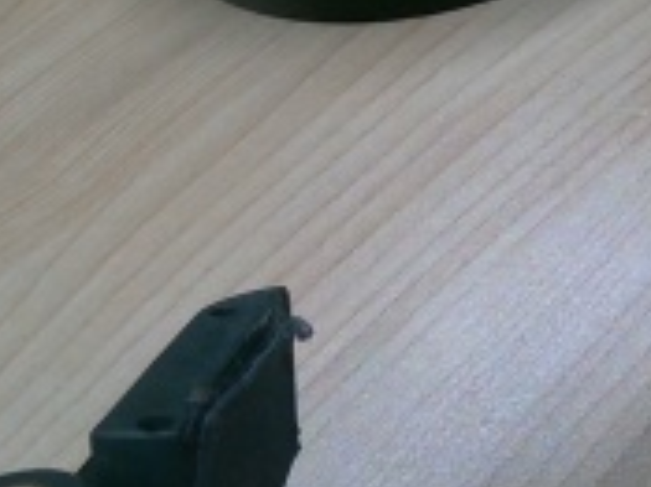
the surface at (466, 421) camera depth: 128 millimetres
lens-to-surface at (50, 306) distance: 168 millimetres
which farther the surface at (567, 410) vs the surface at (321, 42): the surface at (321, 42)
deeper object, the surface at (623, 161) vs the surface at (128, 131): the surface at (128, 131)
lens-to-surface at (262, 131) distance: 184 millimetres
